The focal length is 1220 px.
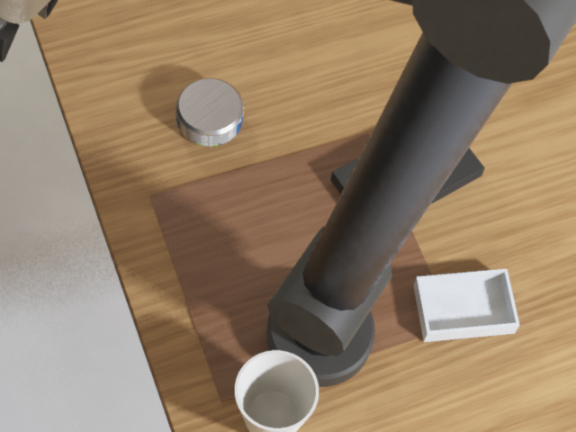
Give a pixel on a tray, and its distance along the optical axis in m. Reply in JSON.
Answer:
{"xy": [465, 305], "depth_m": 1.462}

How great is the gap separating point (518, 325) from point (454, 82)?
2.158 feet

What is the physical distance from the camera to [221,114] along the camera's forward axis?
152.6 centimetres

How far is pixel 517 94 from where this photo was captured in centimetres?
161.0

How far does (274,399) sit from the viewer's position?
1.40 metres

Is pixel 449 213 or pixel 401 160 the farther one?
pixel 449 213

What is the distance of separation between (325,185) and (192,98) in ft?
0.66

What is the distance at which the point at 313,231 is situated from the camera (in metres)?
1.50

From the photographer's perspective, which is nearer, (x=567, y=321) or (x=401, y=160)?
(x=401, y=160)

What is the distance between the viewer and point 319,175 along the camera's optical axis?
5.028ft

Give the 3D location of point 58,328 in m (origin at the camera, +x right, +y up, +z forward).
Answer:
(-0.425, -0.209, 2.267)

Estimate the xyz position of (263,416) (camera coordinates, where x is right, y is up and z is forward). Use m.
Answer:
(-0.028, -0.227, 1.386)

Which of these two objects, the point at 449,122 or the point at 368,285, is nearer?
the point at 449,122

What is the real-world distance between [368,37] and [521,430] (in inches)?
22.11

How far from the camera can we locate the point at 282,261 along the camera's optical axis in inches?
58.11

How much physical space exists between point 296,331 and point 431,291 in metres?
0.23

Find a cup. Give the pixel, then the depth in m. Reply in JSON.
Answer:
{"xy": [275, 391], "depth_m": 1.400}

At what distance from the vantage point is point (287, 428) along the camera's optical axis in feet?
4.24

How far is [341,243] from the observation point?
3.687ft
